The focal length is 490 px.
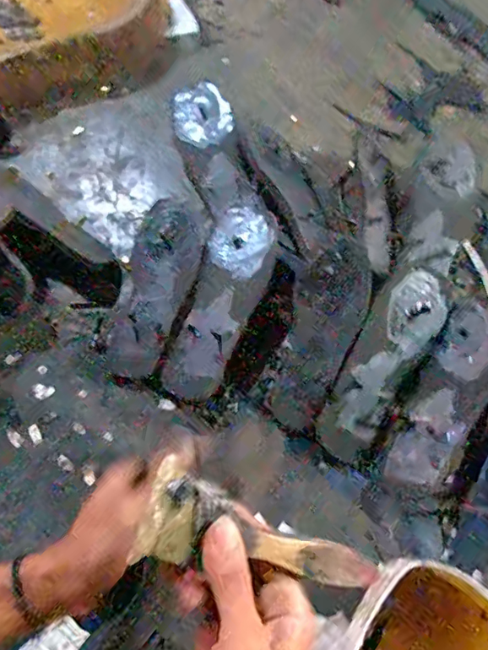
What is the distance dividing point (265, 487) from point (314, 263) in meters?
0.28

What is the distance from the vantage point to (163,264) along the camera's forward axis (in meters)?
0.62

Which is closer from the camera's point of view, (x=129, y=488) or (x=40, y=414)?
(x=129, y=488)

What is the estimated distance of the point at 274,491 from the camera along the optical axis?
21.76 inches

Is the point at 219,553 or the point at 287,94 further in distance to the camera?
the point at 287,94

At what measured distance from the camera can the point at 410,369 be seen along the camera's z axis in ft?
1.90

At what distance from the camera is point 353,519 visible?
54.3 centimetres

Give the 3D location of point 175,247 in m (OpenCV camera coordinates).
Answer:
(-0.088, -0.099, 0.621)

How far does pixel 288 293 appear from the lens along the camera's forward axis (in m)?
0.60

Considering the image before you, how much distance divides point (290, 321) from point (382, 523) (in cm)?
25.2

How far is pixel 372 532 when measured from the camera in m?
0.54

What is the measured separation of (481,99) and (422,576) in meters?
0.72

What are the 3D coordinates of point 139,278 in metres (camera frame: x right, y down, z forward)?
(-0.134, -0.059, 0.623)

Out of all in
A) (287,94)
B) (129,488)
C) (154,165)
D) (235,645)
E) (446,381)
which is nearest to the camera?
(235,645)

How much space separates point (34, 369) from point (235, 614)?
1.439 ft

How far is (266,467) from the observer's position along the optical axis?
0.56 metres

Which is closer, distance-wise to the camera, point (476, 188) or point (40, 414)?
point (40, 414)

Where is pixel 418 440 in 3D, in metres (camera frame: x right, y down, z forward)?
(0.200, 0.132, 0.557)

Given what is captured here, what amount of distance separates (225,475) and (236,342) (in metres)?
0.16

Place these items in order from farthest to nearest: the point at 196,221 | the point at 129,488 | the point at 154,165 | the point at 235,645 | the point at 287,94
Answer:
the point at 287,94 > the point at 154,165 > the point at 196,221 > the point at 129,488 > the point at 235,645

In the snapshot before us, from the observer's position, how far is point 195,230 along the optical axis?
0.63 meters

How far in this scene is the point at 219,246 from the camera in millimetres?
622

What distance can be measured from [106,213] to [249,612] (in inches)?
23.24
